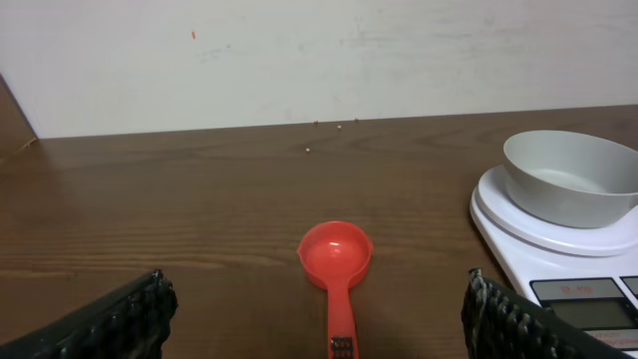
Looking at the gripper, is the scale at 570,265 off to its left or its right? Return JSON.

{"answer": "right"}

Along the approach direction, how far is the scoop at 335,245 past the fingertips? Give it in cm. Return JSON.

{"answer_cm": 17.8}

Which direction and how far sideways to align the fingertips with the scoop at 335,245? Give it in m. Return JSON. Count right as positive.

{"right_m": 0.013}

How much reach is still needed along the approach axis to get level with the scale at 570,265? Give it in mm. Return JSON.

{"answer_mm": 136}

